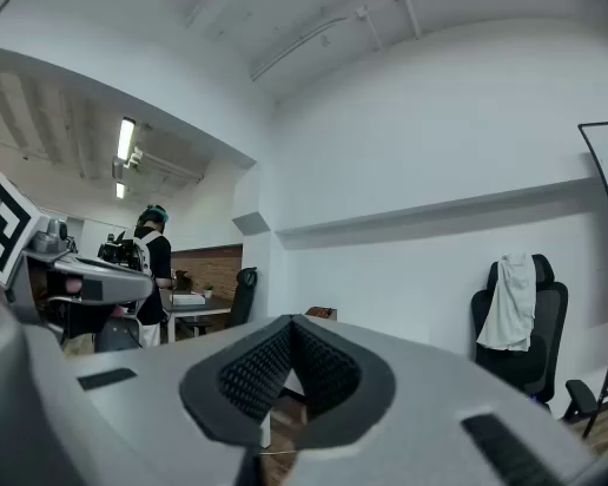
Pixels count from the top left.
Euclidean distance point <176, 204> to point <174, 186> (metres): 0.46
closest between point <176, 204> and point <400, 123>: point <400, 123>
depth order point <328, 215> vs point <283, 93> - farther: point <283, 93>
farther item, point <273, 286> vs point <174, 186>: point <174, 186>
depth of point <390, 152> (metres): 1.00
